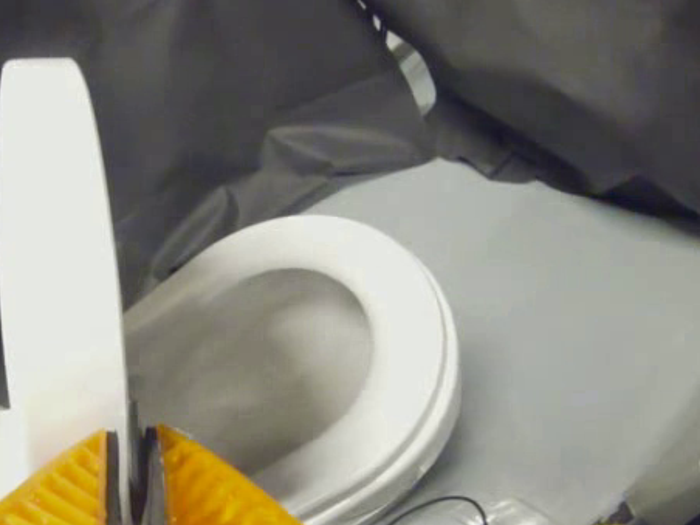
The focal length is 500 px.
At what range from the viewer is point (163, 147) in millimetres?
1035

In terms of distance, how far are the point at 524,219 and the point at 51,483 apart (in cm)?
99.2

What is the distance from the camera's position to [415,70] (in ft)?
4.402

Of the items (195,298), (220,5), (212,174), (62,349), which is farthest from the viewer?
(212,174)

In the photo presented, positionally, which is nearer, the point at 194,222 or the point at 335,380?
the point at 335,380

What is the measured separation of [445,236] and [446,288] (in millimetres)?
151

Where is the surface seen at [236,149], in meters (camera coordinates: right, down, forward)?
(-0.262, -0.308, 1.141)

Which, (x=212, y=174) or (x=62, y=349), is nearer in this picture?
(x=62, y=349)

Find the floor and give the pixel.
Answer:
(609, 290)

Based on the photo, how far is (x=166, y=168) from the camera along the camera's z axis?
3.489ft

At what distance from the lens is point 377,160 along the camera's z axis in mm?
1207

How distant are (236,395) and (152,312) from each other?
6.08 inches

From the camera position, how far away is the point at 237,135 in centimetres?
112.0

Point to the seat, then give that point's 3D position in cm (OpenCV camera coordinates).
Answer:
(408, 355), at (4.8, 7.8, 37.1)

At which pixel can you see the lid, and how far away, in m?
(56,259), 0.123 m

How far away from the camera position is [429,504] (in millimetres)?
649

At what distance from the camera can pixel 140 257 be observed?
1107mm

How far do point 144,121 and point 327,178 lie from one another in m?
0.470

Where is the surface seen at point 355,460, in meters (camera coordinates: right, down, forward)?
(0.016, 0.154, 0.325)

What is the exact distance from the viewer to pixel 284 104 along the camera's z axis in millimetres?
1096
